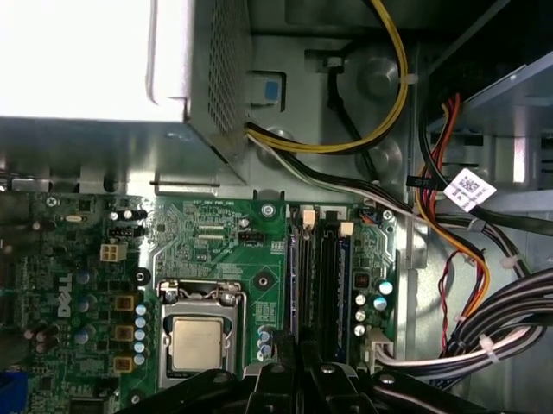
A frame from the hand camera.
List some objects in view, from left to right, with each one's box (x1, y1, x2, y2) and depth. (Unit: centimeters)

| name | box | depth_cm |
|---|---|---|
| green computer motherboard | [0, 193, 395, 414] | 20.2 |
| black cable bundle | [250, 124, 412, 212] | 20.0 |
| black cable bundle | [327, 67, 385, 180] | 21.9 |
| yellow cable | [415, 104, 491, 317] | 18.8 |
| black cable bundle | [436, 215, 531, 279] | 16.8 |
| black cable bundle | [444, 269, 553, 356] | 14.6 |

